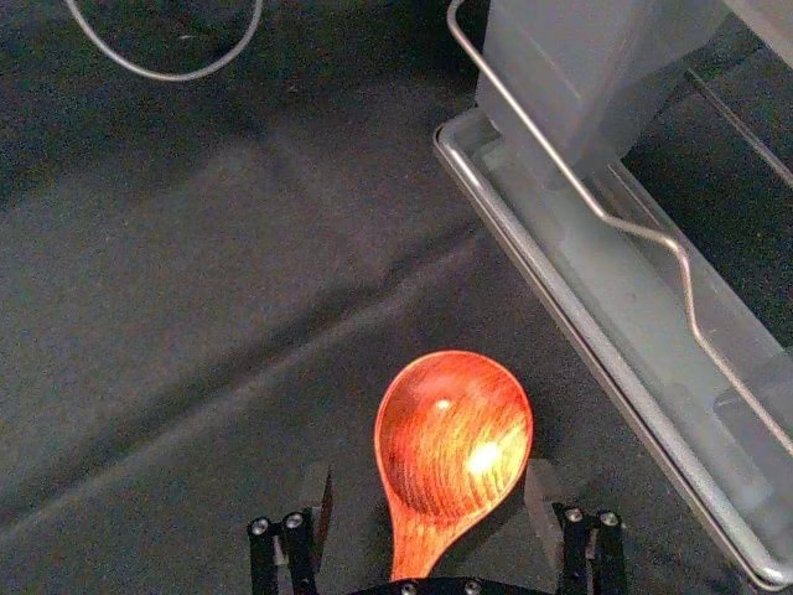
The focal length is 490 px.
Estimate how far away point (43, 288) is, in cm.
24.5
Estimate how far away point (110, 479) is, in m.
0.215
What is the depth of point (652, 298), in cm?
22.2
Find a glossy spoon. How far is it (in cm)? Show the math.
Pixel: (452, 427)
Endpoints: (443, 353), (466, 530)
Apparent span = √((466 − 443)² + (530 − 353)²) = 178 px
Physical span ≈ 6.8 cm
Depth = focal length × physical span / apparent span = 490 × 6.8 / 178 = 18.7 cm
